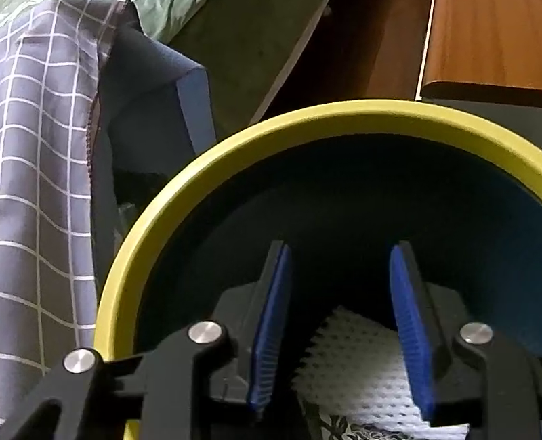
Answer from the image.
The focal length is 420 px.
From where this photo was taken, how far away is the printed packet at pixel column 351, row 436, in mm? around 304 millimetres
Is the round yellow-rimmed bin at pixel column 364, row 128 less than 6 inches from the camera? no
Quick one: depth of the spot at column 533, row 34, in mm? around 396 millimetres
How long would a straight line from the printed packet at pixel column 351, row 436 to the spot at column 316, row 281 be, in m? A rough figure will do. around 0.14 metres
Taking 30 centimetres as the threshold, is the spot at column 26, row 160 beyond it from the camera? no
